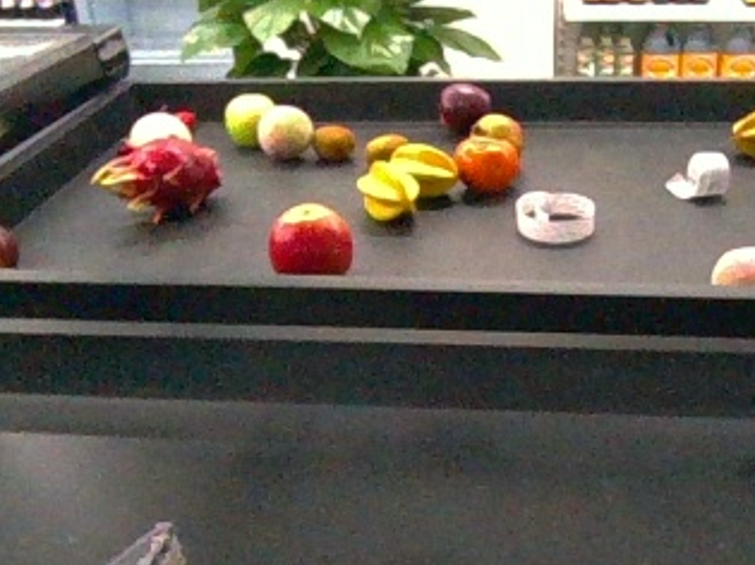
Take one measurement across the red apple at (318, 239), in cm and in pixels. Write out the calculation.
Physical size ≈ 8.8 cm
Edge pixels: (269, 239), (351, 239)
Apparent size = 351 - 269 = 82 px
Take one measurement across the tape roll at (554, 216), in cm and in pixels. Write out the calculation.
Physical size ≈ 9.2 cm
Edge pixels: (516, 219), (593, 219)
Apparent size = 593 - 516 = 77 px
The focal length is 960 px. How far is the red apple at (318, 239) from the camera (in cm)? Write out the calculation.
Distance from the camera = focal length · physical size / apparent size = 960 · 8.8 / 82 = 103.0 cm
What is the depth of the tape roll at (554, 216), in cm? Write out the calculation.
Distance from the camera = focal length · physical size / apparent size = 960 · 9.2 / 77 = 114.7 cm
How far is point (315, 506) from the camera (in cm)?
74.8
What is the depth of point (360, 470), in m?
0.783
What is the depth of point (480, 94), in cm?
147.6
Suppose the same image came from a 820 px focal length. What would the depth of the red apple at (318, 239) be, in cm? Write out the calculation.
Distance from the camera = focal length · physical size / apparent size = 820 · 8.8 / 82 = 88.0 cm
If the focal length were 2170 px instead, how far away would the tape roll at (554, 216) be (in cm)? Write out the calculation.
Distance from the camera = focal length · physical size / apparent size = 2170 · 9.2 / 77 = 259.3 cm
